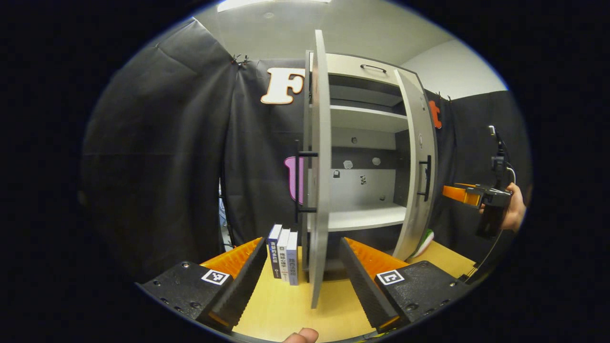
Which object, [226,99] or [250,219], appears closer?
[226,99]

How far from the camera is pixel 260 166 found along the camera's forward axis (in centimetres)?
77.8

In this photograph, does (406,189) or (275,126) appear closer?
(406,189)

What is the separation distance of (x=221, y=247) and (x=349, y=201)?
74.4 cm

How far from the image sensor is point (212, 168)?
0.62m

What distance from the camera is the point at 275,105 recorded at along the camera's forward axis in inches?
29.19

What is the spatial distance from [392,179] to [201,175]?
0.93 metres

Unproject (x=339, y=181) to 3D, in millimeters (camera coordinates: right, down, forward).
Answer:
(166, 45, 712)

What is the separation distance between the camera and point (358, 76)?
1.381ft

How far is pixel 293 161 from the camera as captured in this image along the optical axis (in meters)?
0.78

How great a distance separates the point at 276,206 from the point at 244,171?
0.899ft

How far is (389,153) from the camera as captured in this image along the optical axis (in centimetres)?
71.1

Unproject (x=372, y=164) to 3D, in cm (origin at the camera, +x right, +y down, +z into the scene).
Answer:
(34.3, -5.1, 71.2)

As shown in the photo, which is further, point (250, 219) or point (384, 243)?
point (250, 219)

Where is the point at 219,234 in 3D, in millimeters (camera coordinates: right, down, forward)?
(-445, 362, 654)

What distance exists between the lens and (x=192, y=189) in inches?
19.33

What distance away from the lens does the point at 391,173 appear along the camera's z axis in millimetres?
712

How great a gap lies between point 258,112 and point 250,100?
106mm

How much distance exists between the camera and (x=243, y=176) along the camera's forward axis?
2.501ft

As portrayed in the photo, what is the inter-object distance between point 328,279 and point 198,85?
1125 millimetres

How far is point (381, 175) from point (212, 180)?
0.83 metres
